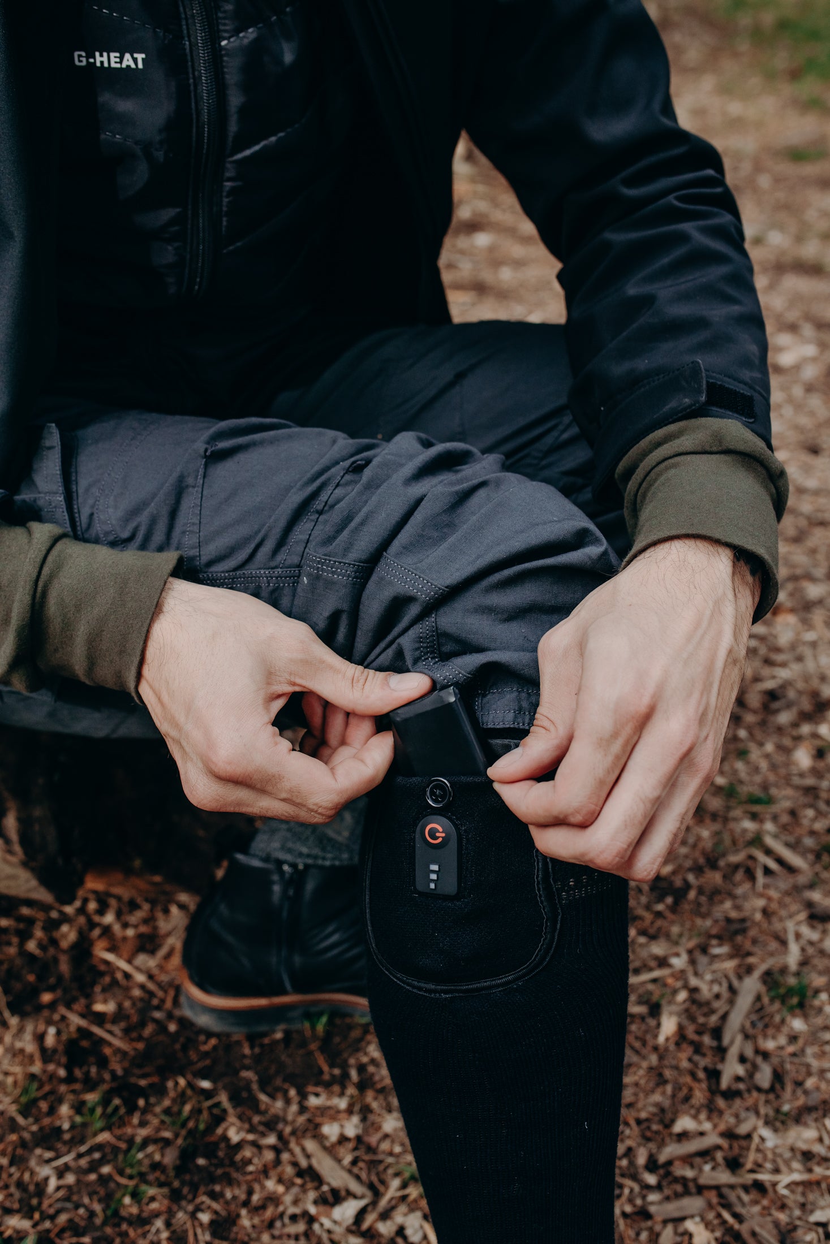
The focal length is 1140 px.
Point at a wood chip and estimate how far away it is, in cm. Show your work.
Location: (740, 1009)
Endpoints: (723, 1046), (757, 972)
Span in the image = √((757 − 723)² + (1046 − 972)²) = 81 px
Real span ≈ 5.4 cm
Distance from the camera = focal length × real span / span in the image = 1140 × 5.4 / 81 = 76.0 cm
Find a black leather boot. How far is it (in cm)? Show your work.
Location: (275, 947)
Endpoints: (181, 999), (357, 902)
Span in the image = √((357 − 181)² + (999 − 902)²) = 201 px
Real span ≈ 13.7 cm
Distance from the camera = focal length × real span / span in the image = 1140 × 13.7 / 201 = 77.7 cm
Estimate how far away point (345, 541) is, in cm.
55.3
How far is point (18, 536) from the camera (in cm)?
54.6
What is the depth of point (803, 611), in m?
1.083
